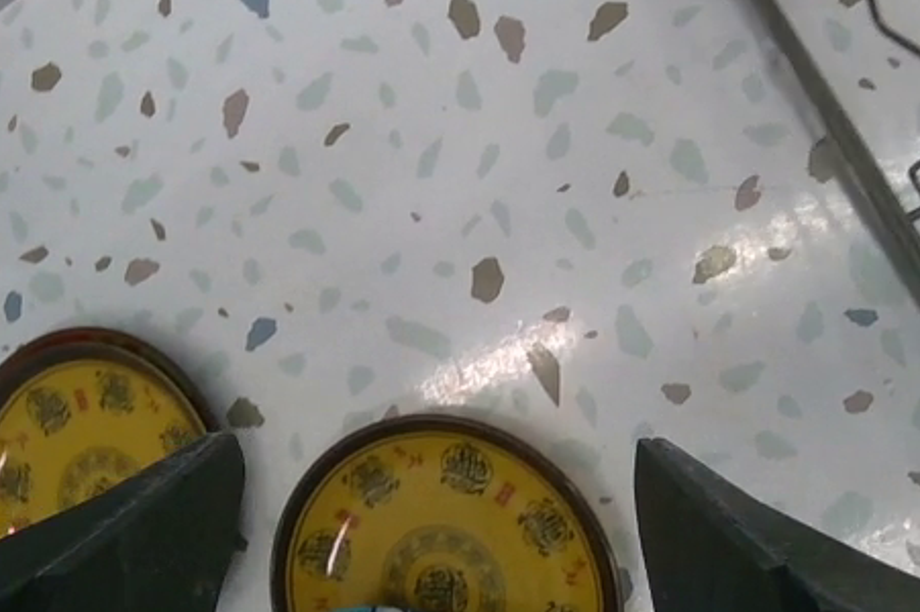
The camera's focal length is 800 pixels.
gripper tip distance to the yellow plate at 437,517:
20cm
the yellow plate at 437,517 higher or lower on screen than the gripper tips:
lower
